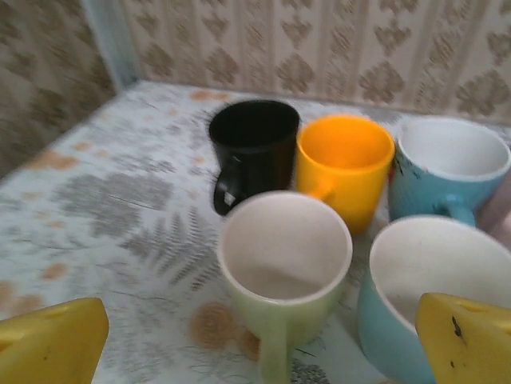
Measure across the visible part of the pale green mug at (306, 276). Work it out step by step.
Physical size ≈ 7.2 cm
Edges: (235, 303), (350, 260)
Size in pixels = √((350 − 235)² + (303 − 260)²) = 123 px
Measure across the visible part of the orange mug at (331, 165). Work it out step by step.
Physical size ≈ 7.6 cm
Edges: (298, 153), (384, 185)
Size in pixels = √((384 − 298)² + (185 − 153)²) = 92 px
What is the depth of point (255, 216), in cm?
22.1
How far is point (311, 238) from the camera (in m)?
0.229
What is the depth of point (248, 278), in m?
0.235
